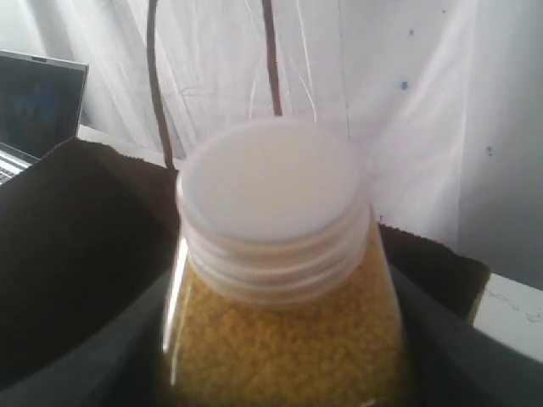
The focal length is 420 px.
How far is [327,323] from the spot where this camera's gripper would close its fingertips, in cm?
4.6

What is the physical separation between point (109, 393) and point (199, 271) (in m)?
0.027

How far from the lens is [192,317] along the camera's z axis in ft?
0.262

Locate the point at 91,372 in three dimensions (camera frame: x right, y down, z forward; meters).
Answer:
(-0.028, 0.029, 0.065)

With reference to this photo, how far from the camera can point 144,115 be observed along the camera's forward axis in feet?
2.944

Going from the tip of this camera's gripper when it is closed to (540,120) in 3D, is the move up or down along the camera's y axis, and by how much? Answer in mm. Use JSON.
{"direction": "up", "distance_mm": 91}

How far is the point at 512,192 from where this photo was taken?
0.451 meters

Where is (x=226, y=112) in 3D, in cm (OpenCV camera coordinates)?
(-7.6, -12.6, 73.1)

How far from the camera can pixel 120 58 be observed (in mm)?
826

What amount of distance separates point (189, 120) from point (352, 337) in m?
0.769

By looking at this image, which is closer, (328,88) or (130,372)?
(130,372)

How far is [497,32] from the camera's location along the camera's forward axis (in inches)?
15.21

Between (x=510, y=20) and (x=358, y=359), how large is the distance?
0.399 meters

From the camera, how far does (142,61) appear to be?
0.786 metres

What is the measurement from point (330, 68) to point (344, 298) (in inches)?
19.81

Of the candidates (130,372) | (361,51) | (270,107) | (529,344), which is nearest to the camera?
(130,372)

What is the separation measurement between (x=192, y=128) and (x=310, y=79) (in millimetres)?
323

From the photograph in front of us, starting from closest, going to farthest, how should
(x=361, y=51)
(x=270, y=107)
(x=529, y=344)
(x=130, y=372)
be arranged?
(x=130, y=372) → (x=529, y=344) → (x=361, y=51) → (x=270, y=107)

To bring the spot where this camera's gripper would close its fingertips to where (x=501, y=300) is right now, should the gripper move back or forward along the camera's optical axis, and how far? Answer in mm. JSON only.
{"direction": "forward", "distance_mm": 294}

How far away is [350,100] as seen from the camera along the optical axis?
558mm

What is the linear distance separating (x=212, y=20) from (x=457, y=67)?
356mm

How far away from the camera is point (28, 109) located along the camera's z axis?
2.496 feet

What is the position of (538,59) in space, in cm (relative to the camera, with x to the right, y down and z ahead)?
(23.6, -11.0, 37.2)

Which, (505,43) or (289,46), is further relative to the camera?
(289,46)

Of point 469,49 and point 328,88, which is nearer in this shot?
point 469,49

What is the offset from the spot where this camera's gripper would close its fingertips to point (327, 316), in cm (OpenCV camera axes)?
(1.1, -0.8, -4.3)

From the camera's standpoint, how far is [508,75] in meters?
0.397
